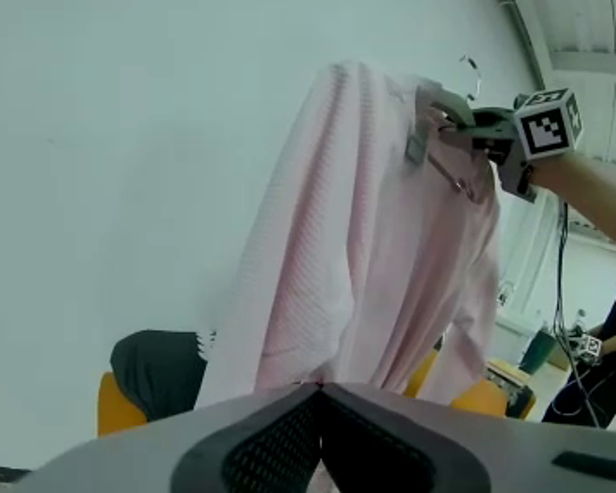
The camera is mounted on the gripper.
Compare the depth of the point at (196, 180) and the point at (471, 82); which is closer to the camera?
the point at (196, 180)
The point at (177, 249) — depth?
20.6 in
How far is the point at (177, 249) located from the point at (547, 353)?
136.7 in
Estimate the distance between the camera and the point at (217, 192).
21.2 in
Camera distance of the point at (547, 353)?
82.5 in
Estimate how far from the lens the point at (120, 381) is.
17.0 in
